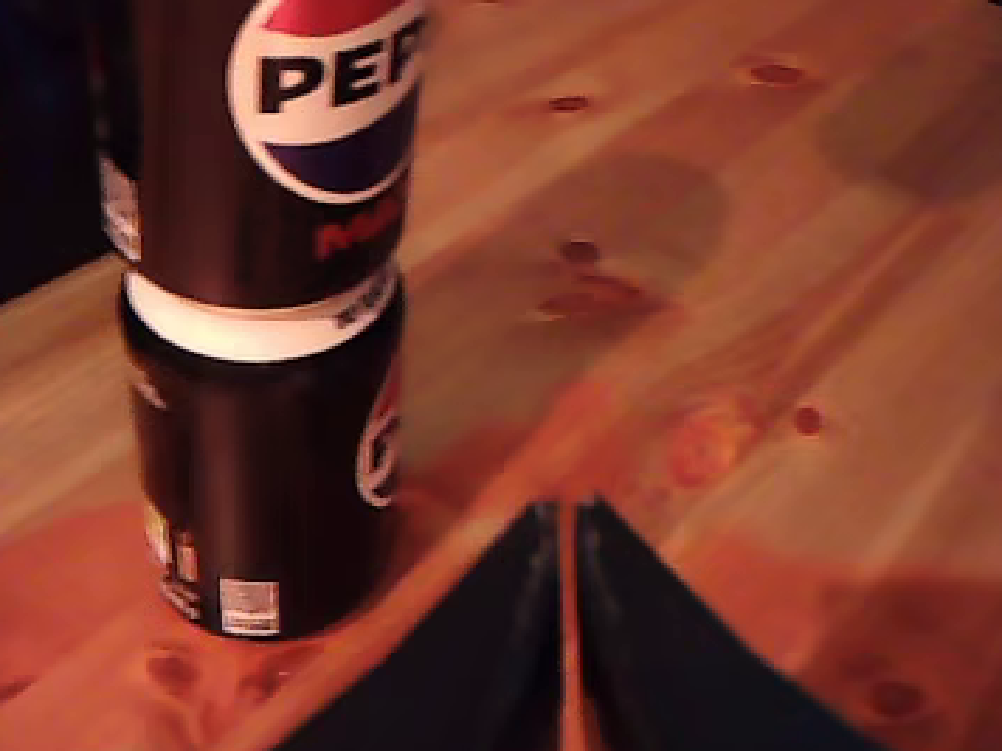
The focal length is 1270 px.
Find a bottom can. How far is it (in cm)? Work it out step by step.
Position in the image: (263, 409)
Endpoints: (142, 457), (398, 451)
Size in pixels = √((398 - 142)² + (457 - 451)²) = 256 px
True size ≈ 6.0 cm
Depth = focal length × true size / size in pixels = 1270 × 6.0 / 256 = 29.8 cm
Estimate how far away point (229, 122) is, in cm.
23.1
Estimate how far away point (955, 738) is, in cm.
33.3
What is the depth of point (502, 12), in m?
0.62
